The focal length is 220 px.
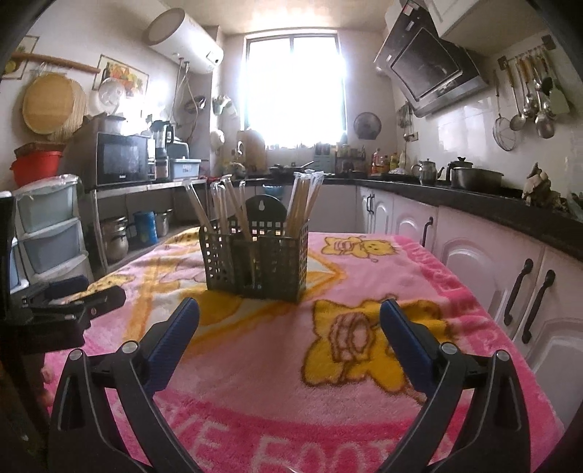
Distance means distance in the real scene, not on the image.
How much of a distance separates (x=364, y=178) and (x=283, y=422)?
2022 mm

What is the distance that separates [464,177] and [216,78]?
7.899ft

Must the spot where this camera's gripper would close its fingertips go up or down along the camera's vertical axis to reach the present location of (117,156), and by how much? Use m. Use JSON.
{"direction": "up", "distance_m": 0.449}

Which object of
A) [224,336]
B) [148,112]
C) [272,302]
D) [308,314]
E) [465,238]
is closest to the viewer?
[224,336]

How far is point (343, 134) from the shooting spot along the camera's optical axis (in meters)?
2.128

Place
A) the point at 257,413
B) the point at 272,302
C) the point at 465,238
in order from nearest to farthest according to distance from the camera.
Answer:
the point at 257,413, the point at 272,302, the point at 465,238

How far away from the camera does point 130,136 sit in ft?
2.859

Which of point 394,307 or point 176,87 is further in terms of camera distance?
point 176,87

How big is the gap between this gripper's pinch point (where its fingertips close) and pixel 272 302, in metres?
0.224

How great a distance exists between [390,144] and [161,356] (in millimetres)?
2457

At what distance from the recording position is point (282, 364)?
21.7 centimetres

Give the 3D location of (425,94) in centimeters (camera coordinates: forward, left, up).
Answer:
(109.3, -94.6, 100.5)

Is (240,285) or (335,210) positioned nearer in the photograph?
(240,285)

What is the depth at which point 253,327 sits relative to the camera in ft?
0.930

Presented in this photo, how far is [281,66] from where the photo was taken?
6.696 ft

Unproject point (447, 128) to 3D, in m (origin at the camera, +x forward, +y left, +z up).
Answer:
(1.067, -1.044, 0.729)

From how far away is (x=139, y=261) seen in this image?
1.660 ft

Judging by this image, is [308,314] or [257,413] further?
[308,314]

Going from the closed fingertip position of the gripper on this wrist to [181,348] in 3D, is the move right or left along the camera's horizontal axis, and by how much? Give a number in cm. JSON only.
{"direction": "left", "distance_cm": 5.0}

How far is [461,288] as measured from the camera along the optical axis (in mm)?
322

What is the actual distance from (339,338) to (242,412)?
0.493 ft

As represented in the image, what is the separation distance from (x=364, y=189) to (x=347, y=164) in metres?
0.695

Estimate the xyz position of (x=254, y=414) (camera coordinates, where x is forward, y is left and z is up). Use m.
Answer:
(0.152, 0.031, -0.157)

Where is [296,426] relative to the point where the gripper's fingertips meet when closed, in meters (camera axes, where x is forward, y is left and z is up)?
(0.011, -0.005, -0.122)

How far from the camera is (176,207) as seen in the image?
187.1cm

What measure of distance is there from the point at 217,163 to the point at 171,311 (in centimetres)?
212.6

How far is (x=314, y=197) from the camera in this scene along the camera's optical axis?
1.204ft
